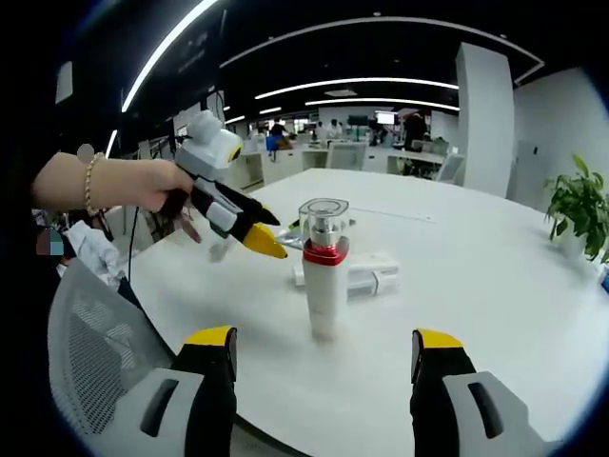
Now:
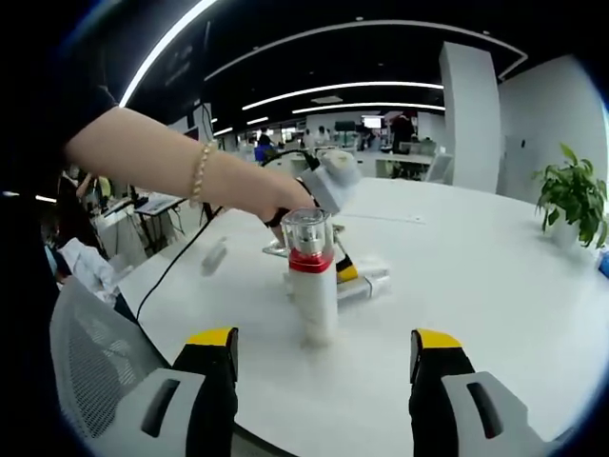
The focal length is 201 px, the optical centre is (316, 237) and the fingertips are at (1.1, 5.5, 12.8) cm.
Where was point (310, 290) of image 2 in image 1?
[322, 283]
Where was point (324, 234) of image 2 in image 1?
[340, 227]
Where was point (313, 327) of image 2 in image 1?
[321, 320]
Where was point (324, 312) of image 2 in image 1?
[333, 306]
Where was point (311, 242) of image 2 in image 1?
[327, 234]
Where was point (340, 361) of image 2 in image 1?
[345, 356]
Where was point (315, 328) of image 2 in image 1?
[323, 322]
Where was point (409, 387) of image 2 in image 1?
[411, 386]
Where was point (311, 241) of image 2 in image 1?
[327, 233]
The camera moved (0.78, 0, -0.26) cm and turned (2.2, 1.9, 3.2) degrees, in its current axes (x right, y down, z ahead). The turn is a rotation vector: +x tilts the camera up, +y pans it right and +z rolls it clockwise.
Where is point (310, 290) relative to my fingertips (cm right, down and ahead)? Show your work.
In image 1: (322, 283)
Lens distortion: small
With the camera's turn undone = (322, 283) rotated by (-2.2, -1.9, -3.2) degrees = (318, 291)
Shift in x = 318 - 310 = 8 px, too small to triangulate
Depth ≈ 18.5 cm
Right of the camera = (x - centre x) * depth / focal length = (310 - 316) * 18.5 / 201 = -0.6 cm
Down from the camera = (y - centre y) * depth / focal length = (290 - 237) * 18.5 / 201 = 4.9 cm
Offset = (right, down, depth) - fingertips = (-0.6, 4.9, 18.5) - (1.1, 5.5, 12.8) = (-1.7, -0.6, 5.7) cm
Between the fingers? no
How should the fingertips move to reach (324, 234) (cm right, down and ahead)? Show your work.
In image 1: (340, 227)
Lens distortion: small
With the camera's turn undone = (340, 227) rotated by (-2.2, -1.9, -3.2) degrees = (333, 234)
Shift in x = 333 - 324 = 9 px, too small to triangulate
Depth ≈ 17.4 cm
Right of the camera = (x - centre x) * depth / focal length = (324 - 316) * 17.4 / 201 = 0.7 cm
Down from the camera = (y - centre y) * depth / focal length = (234 - 237) * 17.4 / 201 = -0.3 cm
Offset = (right, down, depth) - fingertips = (0.7, -0.3, 17.4) - (1.1, 5.5, 12.8) = (-0.4, -5.8, 4.6) cm
Between the fingers? no
